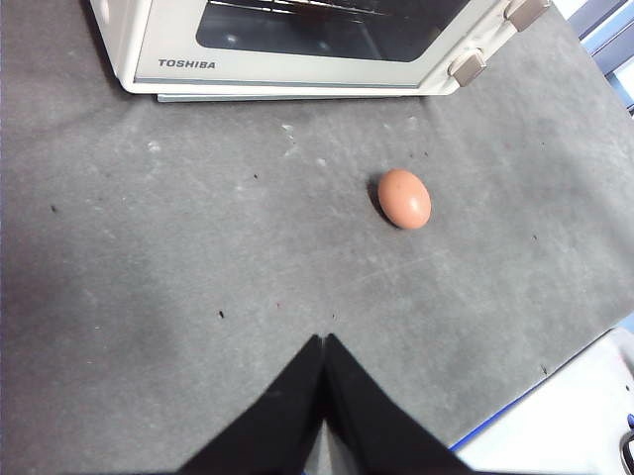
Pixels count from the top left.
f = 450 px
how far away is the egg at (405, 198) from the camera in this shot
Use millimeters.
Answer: Roughly 410 mm from the viewpoint.
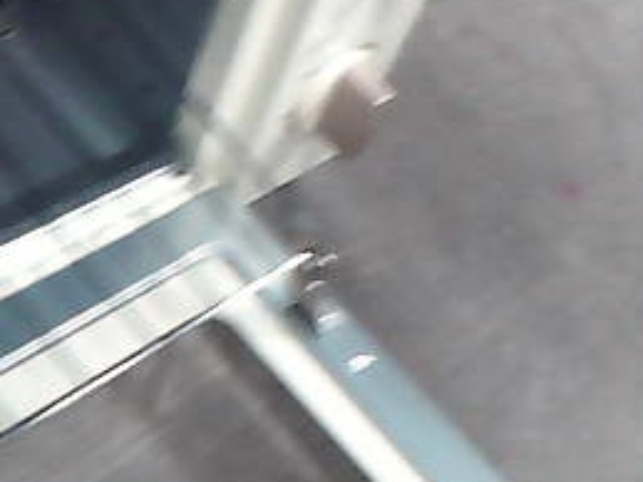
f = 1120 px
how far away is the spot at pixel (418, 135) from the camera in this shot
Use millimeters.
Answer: Roughly 504 mm from the viewpoint.
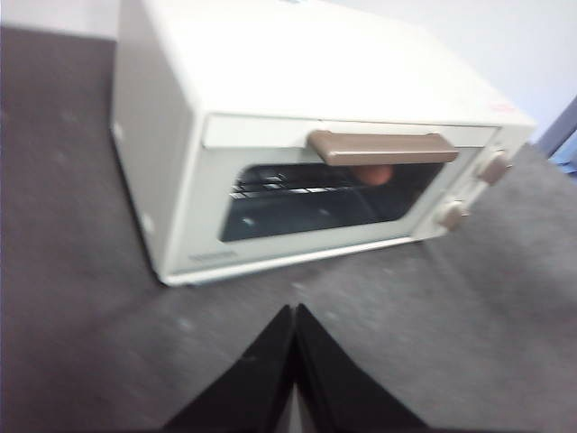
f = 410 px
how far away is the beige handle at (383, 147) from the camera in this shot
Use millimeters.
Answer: Roughly 300 mm from the viewpoint.
